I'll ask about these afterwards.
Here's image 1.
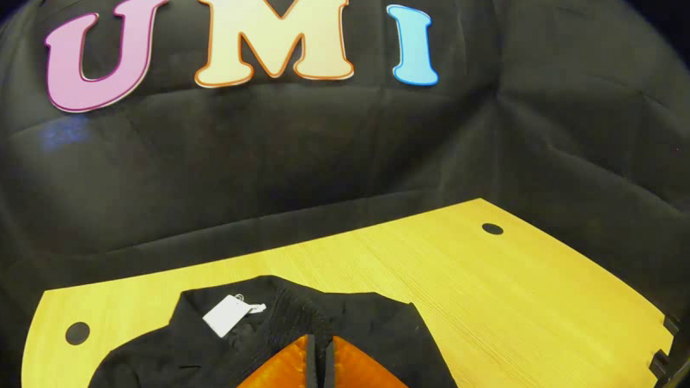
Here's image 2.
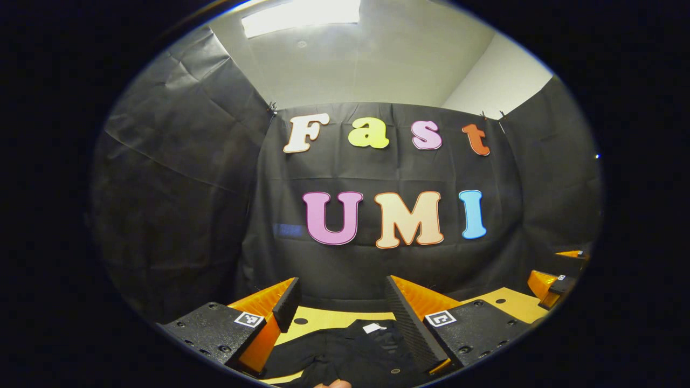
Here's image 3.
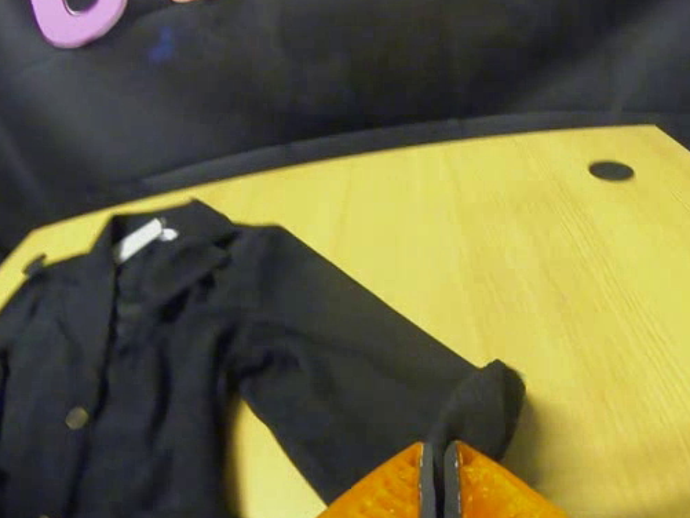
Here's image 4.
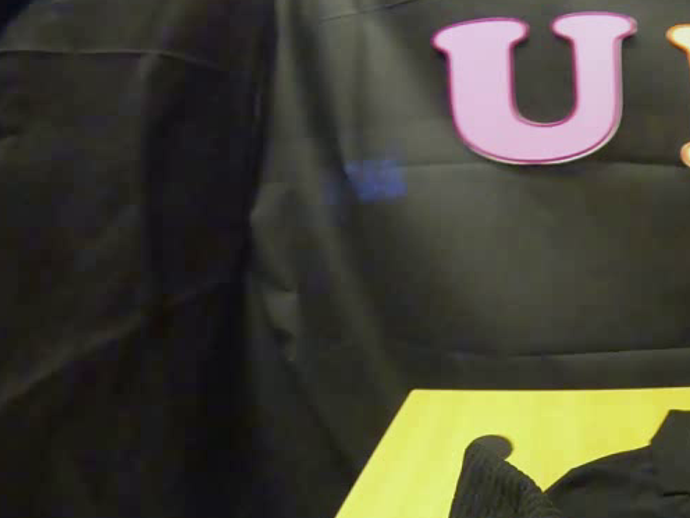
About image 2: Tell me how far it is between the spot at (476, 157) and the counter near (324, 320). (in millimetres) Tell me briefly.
Roughly 1178 mm.
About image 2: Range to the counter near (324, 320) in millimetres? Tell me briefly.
Roughly 492 mm from the viewpoint.
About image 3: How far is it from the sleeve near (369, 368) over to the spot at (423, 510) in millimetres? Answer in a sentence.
It's about 205 mm.
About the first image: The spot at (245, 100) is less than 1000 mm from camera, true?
yes
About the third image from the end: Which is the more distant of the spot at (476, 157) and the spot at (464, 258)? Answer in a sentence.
The spot at (476, 157) is further.
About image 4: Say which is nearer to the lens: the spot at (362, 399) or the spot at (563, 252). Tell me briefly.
The spot at (563, 252).
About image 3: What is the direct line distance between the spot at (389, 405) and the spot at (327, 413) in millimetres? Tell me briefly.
Roughly 40 mm in a straight line.
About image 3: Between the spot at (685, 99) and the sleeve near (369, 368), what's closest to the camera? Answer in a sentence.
It's the sleeve near (369, 368).
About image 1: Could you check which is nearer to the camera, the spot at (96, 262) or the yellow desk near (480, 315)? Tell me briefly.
Going with the yellow desk near (480, 315).
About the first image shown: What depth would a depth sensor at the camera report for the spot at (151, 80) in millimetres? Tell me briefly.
Around 380 mm.
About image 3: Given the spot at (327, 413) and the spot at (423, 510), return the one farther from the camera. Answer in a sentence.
That's the spot at (327, 413).
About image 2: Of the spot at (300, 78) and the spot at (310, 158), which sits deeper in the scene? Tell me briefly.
the spot at (300, 78)
